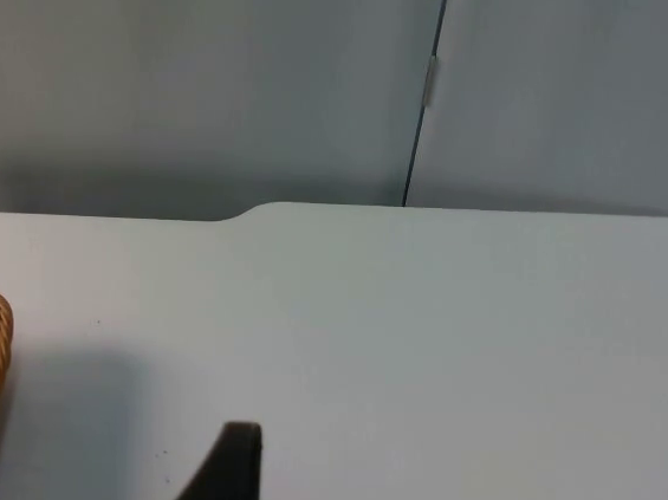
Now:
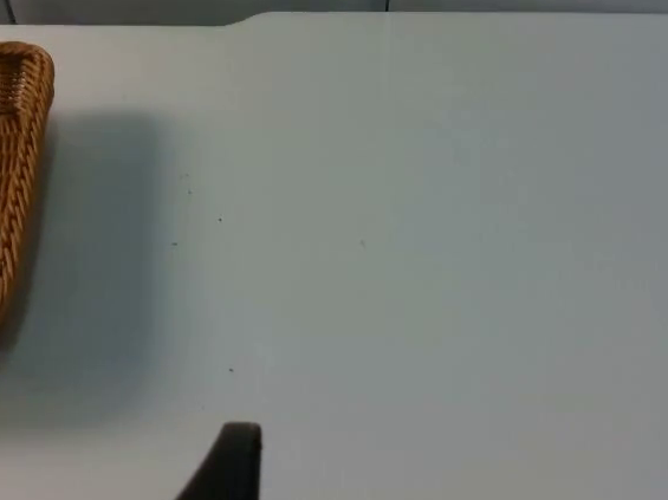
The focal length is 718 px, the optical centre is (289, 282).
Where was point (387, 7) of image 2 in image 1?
[402, 197]
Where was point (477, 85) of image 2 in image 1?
[506, 325]
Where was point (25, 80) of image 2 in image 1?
out of view
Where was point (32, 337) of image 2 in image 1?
out of view
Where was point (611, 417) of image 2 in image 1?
out of view
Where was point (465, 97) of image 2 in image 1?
[492, 342]
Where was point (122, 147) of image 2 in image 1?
[90, 403]
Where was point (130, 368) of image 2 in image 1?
out of view
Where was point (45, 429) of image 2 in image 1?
out of view
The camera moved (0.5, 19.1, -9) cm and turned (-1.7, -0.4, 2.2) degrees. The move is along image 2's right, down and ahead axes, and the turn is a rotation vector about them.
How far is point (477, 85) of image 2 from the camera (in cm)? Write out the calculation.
Same point in image 1: (506, 325)
Lens distortion: small
Without the rotation = (506, 325) rotated by (1.7, 0.4, -2.2) degrees = (512, 295)
Shift in y = 295 − 85 = 210 px
Pixels from centre = 295 − 282 = 13 px
Depth = (focal length × move down − pixels from centre × move ahead) ÷ shift = (718 × 19.1 − 13 × (-9)) ÷ 210 = (13713.8 − (-117)) ÷ 210 = 13830.8 ÷ 210 = 65.9 cm
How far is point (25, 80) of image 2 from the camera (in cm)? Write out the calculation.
Same point in image 1: out of view, so can't triangulate
Depth by eye ≈ 59.3 cm
